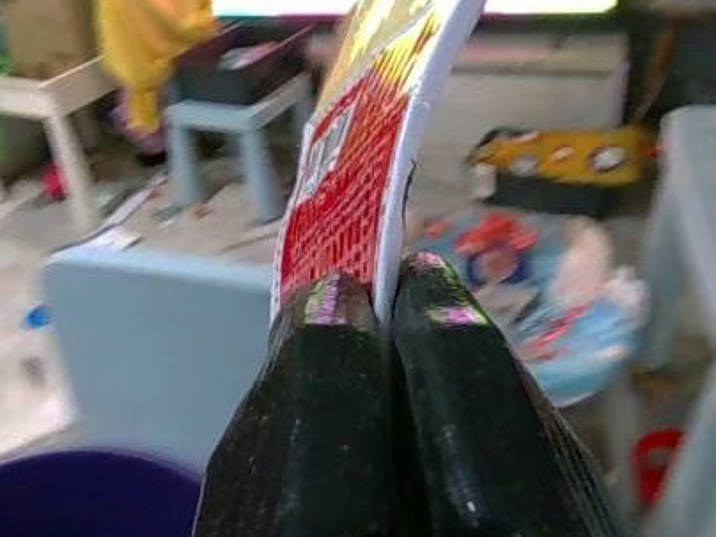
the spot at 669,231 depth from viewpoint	104.1 cm
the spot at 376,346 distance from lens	7.3 cm
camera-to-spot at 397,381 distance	7.4 cm
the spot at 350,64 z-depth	14.5 cm
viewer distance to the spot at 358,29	15.2 cm
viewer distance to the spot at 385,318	8.5 cm
